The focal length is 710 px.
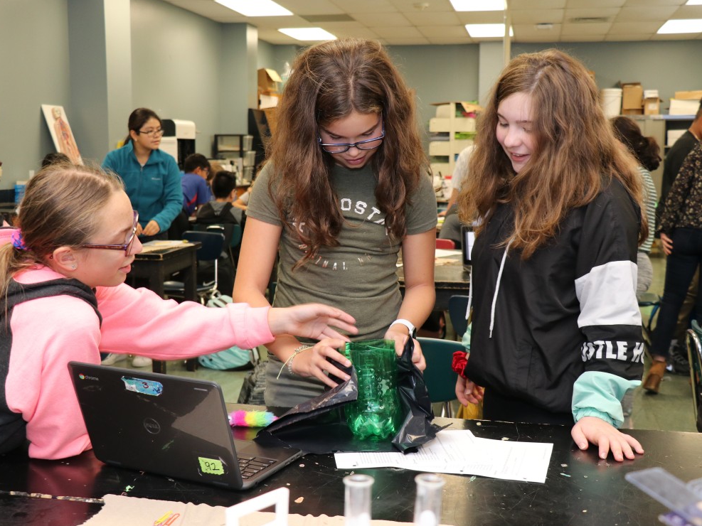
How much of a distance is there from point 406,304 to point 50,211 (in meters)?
0.78

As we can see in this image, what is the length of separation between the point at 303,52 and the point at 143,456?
2.93 feet

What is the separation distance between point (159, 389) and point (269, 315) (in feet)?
1.37

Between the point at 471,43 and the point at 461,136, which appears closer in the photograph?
the point at 461,136

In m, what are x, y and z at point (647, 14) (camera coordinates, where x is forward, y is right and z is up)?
(8.71, 3.63, 3.04)

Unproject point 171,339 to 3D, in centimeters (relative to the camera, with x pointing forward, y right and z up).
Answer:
(148, -37, -16)

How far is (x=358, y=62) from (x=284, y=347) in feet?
2.04

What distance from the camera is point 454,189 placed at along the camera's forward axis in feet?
16.1

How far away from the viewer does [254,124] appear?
9.89 metres

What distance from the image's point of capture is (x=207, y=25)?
9273 mm

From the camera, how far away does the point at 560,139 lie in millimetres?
1391

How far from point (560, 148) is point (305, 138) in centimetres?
52

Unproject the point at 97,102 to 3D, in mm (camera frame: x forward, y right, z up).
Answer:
(6372, -2273, 1442)

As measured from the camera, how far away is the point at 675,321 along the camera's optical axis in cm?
409

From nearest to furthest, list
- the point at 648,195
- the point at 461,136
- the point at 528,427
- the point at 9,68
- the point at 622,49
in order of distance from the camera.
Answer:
the point at 528,427
the point at 648,195
the point at 9,68
the point at 461,136
the point at 622,49

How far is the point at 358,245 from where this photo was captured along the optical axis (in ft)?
5.25

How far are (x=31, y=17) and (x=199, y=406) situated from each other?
5.82 meters

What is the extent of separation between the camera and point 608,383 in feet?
4.13

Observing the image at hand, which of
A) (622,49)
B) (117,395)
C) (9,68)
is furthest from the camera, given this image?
(622,49)

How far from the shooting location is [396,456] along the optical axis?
120 cm

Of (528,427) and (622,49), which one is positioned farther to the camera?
(622,49)

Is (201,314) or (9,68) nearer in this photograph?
(201,314)

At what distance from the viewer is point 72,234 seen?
49.9 inches
